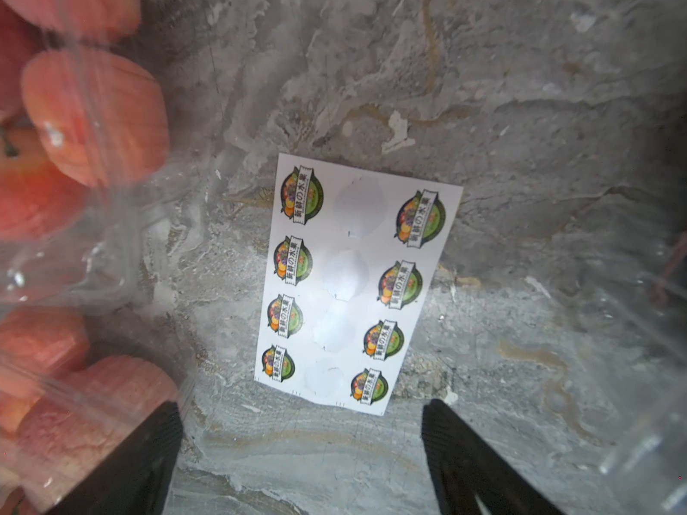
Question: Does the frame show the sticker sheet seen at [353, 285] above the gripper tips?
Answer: yes

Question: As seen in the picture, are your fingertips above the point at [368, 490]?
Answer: yes

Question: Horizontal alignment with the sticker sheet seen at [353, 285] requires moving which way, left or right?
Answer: right

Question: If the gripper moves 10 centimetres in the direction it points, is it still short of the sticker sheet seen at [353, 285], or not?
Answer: no

